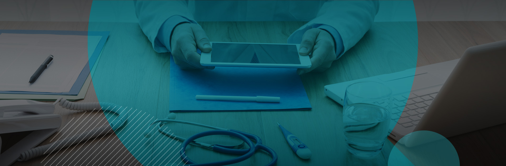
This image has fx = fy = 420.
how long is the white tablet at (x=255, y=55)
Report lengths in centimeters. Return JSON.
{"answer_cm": 19.7}

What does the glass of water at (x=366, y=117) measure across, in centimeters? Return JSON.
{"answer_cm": 6.5}

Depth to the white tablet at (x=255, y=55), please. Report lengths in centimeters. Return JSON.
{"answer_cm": 77.8}

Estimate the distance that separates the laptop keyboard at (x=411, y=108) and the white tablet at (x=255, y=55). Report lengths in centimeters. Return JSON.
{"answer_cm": 28.4}

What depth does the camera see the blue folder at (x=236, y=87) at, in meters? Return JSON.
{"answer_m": 0.766}

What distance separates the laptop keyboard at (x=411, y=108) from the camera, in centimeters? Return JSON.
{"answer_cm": 69.1}

